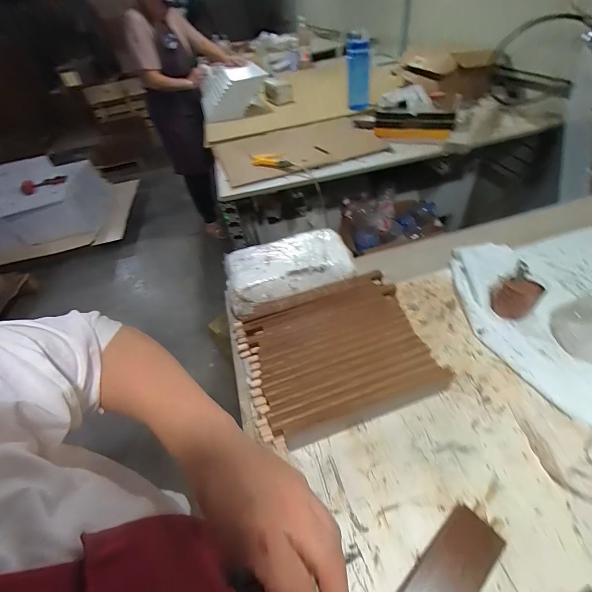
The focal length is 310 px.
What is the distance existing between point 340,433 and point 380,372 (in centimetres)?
10.6

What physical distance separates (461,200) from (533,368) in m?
1.42

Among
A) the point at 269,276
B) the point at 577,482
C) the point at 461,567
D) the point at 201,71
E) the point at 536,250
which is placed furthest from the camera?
the point at 201,71

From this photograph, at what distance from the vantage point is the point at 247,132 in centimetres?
173.5

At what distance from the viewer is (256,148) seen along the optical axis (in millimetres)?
1510

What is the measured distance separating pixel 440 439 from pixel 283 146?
1.43m

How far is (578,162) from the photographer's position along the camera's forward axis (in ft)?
3.82

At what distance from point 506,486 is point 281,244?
51.1 centimetres

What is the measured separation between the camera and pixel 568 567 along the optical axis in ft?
1.06

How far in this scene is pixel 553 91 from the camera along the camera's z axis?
1.13 meters

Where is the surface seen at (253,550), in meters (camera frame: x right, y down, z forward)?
(-0.024, 0.145, 0.174)

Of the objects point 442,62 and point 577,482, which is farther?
point 442,62

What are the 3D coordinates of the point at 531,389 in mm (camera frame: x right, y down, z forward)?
(351, 139, 455)

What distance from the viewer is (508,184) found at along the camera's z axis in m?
1.39

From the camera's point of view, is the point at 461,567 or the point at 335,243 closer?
the point at 461,567

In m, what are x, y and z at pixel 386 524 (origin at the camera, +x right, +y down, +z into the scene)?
(0.109, 0.274, 0.367)

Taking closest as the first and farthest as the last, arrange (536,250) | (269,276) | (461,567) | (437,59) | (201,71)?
1. (461,567)
2. (269,276)
3. (536,250)
4. (437,59)
5. (201,71)

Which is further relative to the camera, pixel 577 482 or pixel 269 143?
pixel 269 143

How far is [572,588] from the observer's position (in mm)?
313

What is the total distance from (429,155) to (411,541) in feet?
3.74

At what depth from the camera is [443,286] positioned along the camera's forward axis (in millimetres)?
632

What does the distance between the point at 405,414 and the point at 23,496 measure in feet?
1.41

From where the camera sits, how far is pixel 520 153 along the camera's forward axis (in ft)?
4.19
